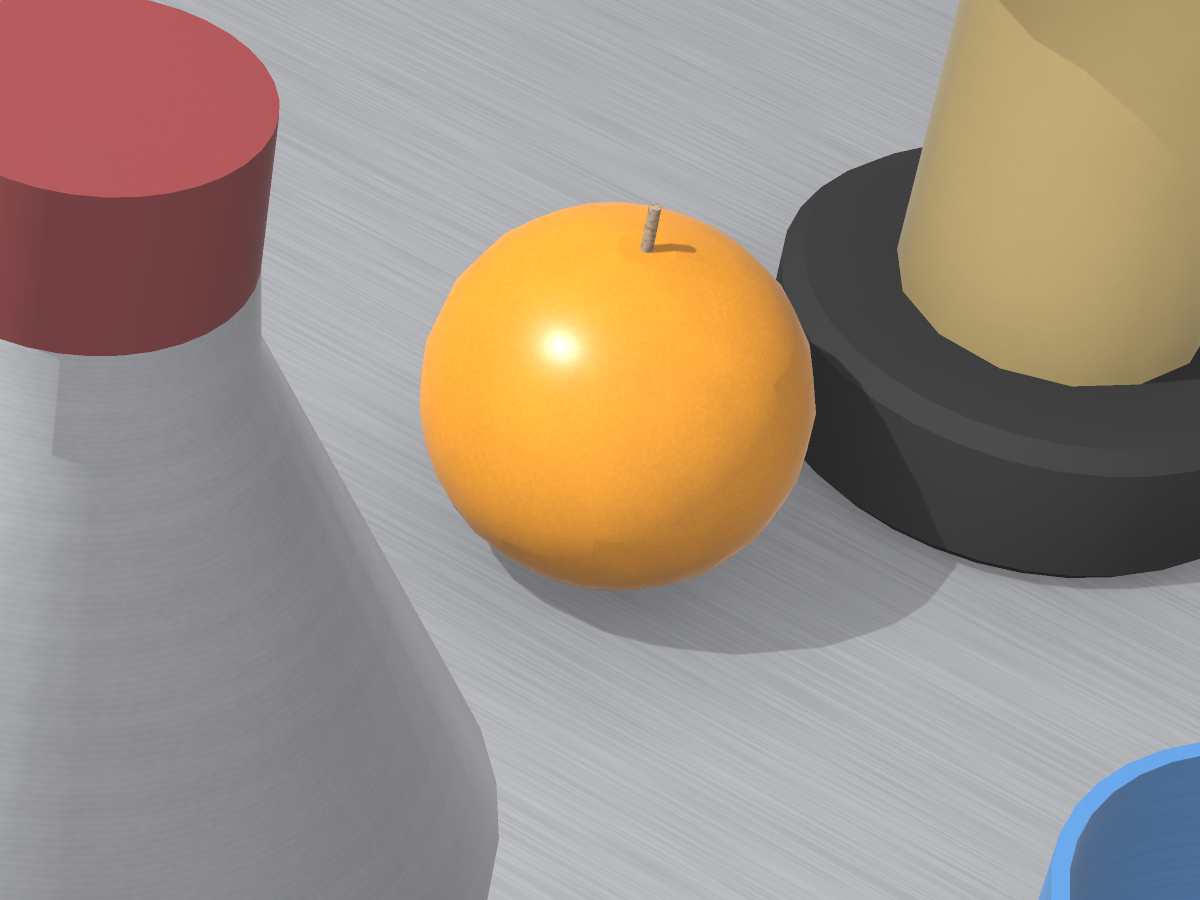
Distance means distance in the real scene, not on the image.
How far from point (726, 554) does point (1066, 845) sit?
149 millimetres

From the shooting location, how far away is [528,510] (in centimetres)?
70.5

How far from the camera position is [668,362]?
27.36 inches

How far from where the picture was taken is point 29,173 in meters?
0.289

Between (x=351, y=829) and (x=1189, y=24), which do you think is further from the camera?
(x=1189, y=24)

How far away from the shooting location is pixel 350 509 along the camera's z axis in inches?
13.09

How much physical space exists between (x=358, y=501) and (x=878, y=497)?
0.109 metres

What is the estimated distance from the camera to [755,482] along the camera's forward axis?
2.324ft

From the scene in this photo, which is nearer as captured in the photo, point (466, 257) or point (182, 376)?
point (182, 376)

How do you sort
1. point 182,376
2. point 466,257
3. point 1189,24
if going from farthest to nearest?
point 466,257 > point 1189,24 > point 182,376

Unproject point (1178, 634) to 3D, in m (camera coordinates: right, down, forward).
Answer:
(0.120, 0.038, 0.759)

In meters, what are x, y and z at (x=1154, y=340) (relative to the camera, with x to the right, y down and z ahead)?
(0.115, -0.023, 0.758)

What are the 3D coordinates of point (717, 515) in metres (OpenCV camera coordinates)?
(0.023, 0.013, 0.707)

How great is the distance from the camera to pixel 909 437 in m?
0.752

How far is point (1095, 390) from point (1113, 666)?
0.058 m

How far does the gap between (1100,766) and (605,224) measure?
5.71 inches

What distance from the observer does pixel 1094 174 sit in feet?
2.394

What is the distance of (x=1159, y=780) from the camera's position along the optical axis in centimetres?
60.8

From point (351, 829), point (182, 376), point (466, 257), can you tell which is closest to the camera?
point (182, 376)

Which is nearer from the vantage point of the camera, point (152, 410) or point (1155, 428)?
point (152, 410)

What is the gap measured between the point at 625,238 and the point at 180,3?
0.217 m

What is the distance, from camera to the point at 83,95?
298 millimetres

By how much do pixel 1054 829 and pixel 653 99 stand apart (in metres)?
0.251
